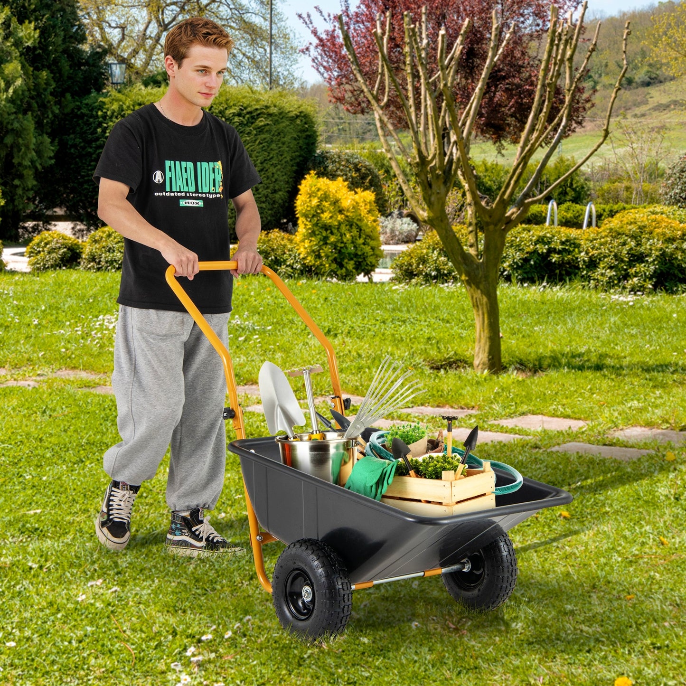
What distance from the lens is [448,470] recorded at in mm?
2146

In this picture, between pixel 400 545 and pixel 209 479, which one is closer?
pixel 400 545

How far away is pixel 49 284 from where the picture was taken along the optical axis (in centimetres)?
908

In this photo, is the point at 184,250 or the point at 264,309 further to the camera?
the point at 264,309

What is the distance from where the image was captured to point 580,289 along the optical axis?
9.03m

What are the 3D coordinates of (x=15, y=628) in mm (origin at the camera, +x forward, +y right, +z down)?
(2529, -1041, 907)

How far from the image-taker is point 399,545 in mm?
2092

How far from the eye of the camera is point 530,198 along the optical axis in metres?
5.51

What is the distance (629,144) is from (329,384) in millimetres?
22172

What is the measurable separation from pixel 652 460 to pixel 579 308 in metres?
4.16

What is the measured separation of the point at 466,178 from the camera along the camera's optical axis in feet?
17.6

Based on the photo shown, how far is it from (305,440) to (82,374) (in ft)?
13.5

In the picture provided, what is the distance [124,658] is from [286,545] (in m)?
0.71

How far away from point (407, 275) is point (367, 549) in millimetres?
8203

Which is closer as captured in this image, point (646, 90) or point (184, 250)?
point (184, 250)

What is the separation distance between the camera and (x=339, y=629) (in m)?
2.30

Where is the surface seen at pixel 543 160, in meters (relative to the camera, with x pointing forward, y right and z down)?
(5.62, 1.42, -1.29)

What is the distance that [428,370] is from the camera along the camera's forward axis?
5.89m

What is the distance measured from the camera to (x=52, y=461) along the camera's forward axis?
4.12 m

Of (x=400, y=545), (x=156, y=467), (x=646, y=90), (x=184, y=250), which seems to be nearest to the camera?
(x=400, y=545)

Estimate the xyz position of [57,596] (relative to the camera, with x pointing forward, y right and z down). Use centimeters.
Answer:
(274, -98, 87)

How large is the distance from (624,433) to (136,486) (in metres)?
2.81

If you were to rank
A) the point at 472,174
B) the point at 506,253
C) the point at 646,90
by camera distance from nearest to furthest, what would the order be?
the point at 472,174 → the point at 506,253 → the point at 646,90
